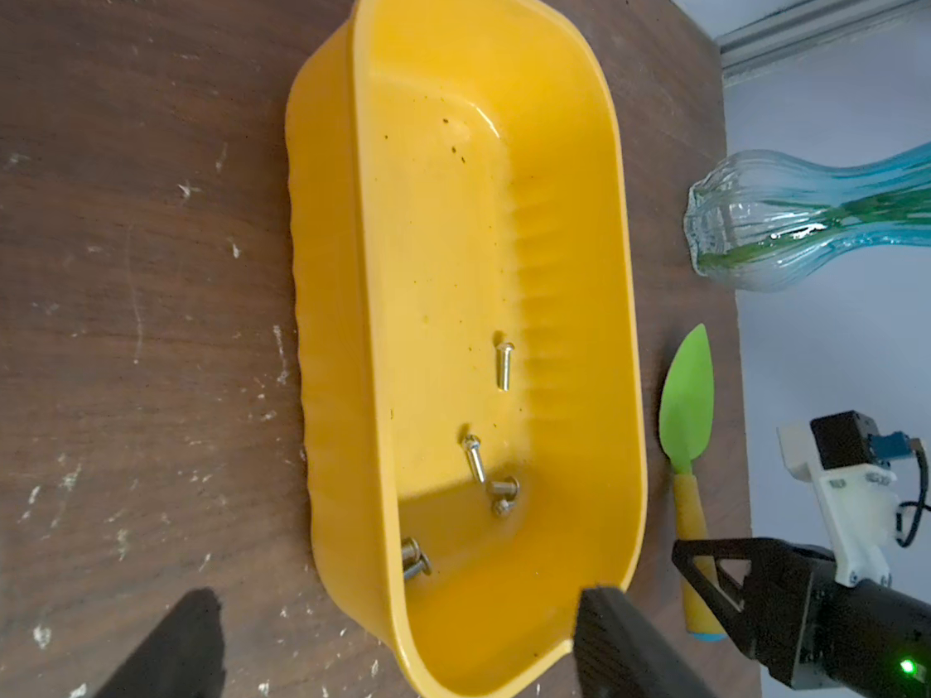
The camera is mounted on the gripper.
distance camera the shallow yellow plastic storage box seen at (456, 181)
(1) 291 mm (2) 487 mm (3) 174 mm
1
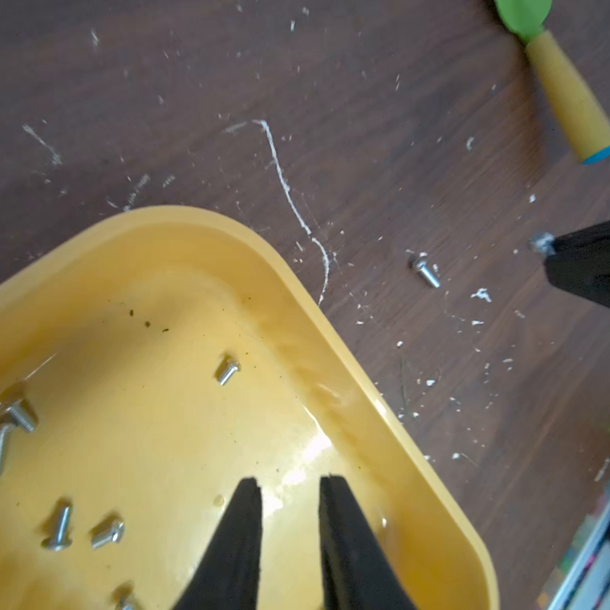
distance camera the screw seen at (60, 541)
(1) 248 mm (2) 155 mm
2
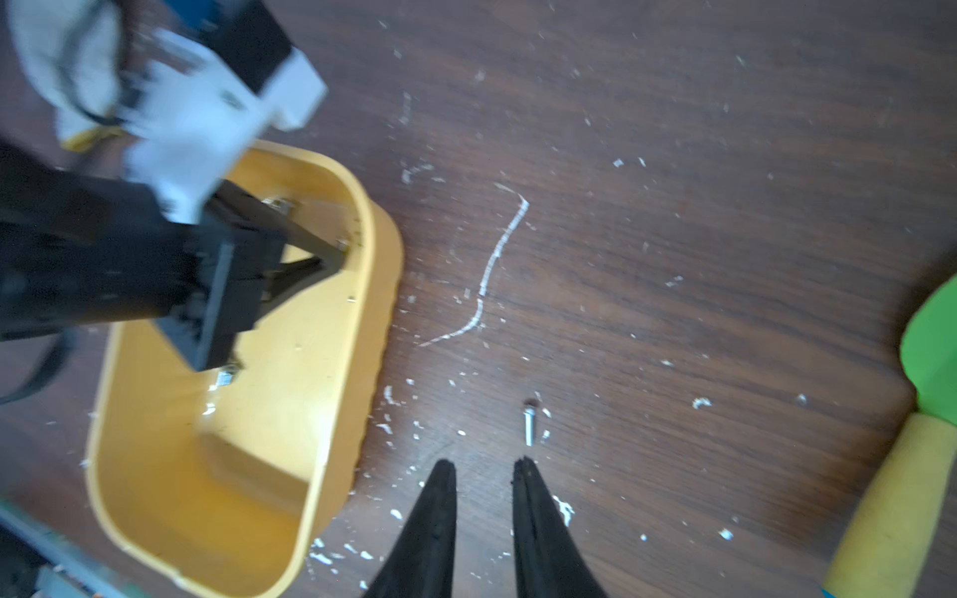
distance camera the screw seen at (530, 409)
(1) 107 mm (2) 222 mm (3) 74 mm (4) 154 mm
2
